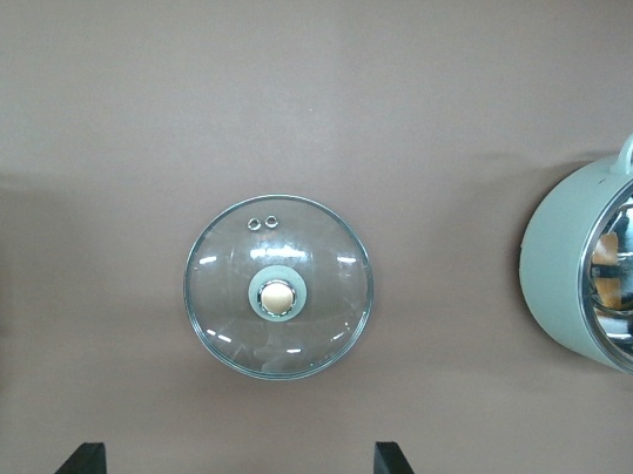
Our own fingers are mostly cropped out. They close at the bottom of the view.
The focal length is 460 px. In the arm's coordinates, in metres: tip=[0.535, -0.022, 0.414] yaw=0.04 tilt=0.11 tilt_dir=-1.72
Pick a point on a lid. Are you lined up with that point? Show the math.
Lid: at (281, 284)
Spot straight below the gripper: (268, 268)
Error right in the image: about 0.015 m
Error up in the image: about -0.015 m
Image right, in the arm's axes = (cos(yaw), sin(yaw)) = (cos(0.04), sin(0.04)) = (0.999, 0.040)
Image up, in the arm's axes = (-sin(yaw), cos(yaw)) = (-0.040, 0.999)
Move = error right * image right + error up * image up = 0.015 * (0.999, 0.040) + (-0.015) * (-0.040, 0.999) = (0.016, -0.014) m
Target = tip + move = (0.535, -0.022) + (0.016, -0.014) = (0.551, -0.036) m
Distance to move = sqrt(0.016^2 + (-0.014)^2) = 0.021 m
Lined up (within 0.02 m)? 0.021 >= 0.02, so no
